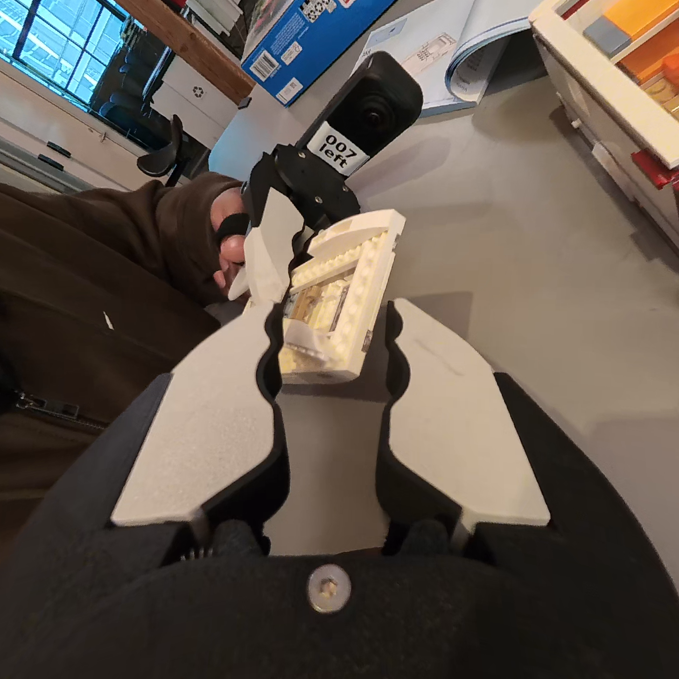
The spot at pixel (326, 477) has a depth from the camera of 9.8 inches.
Between the spot at pixel (101, 428) and the spot at pixel (233, 297), the lens is nearest to the spot at pixel (233, 297).
In camera coordinates, the spot at pixel (513, 397) has a depth of 3.4 inches.
In this photo, of the spot at pixel (144, 285) and the spot at pixel (45, 449), the one closer to the camera is the spot at pixel (45, 449).
Judging by eye, the spot at pixel (157, 278) is 16.0 inches from the camera.
